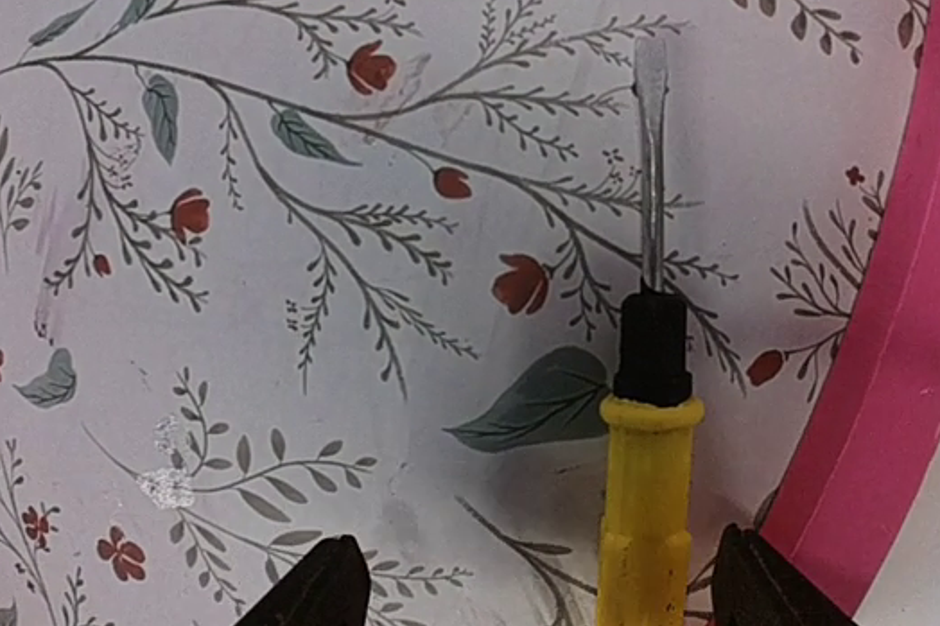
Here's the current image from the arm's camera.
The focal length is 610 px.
Is the yellow-handled screwdriver at pixel (652, 413) within a radius of 2 centimeters around the gripper fingertips? Write 1 for yes and 0 for no.

0

Can you tell how far the pink strip at pixel (870, 440) is from the camera? Round it.

10 centimeters

Does the end effector need a leftward or rightward shift to align with the pink strip at pixel (870, 440)?

right

